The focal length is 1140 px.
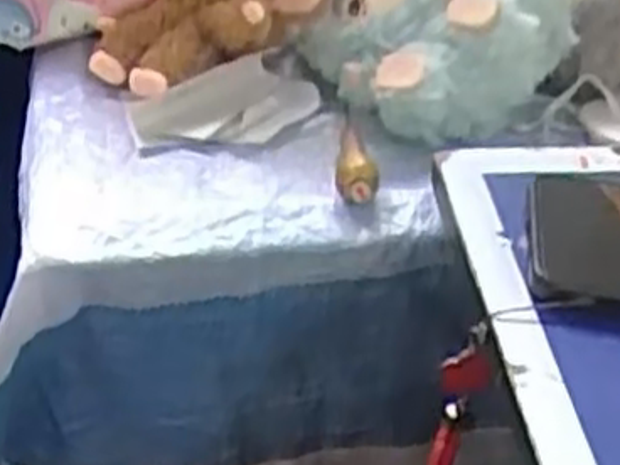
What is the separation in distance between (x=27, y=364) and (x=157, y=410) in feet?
0.240

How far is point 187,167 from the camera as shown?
1.899 feet

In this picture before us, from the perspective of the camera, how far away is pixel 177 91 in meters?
0.608

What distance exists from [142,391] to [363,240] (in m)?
0.139

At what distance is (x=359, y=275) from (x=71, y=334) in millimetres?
145

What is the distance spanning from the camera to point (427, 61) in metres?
0.601

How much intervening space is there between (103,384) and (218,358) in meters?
0.062

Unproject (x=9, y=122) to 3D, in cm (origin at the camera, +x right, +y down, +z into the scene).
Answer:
(-16.9, -6.2, 62.8)

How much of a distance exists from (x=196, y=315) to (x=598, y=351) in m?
0.193

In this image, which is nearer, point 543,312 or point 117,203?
point 543,312

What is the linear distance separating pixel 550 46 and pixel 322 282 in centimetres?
18.9

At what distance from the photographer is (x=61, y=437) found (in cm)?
60.1

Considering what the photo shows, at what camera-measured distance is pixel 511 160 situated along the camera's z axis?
0.552 m

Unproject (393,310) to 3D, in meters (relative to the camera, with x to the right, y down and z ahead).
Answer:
(0.041, 0.039, 0.574)

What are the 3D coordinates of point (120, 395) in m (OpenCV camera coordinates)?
(-0.098, 0.084, 0.586)

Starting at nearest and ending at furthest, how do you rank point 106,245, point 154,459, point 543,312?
point 543,312, point 106,245, point 154,459

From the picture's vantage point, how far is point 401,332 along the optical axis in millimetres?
581

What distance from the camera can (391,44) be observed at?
2.121 feet

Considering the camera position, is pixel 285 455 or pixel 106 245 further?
pixel 285 455

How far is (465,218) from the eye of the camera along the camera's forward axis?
0.540 metres

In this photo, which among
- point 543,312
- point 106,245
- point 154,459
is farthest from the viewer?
point 154,459

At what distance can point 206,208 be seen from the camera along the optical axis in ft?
1.831

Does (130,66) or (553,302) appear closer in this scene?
(553,302)
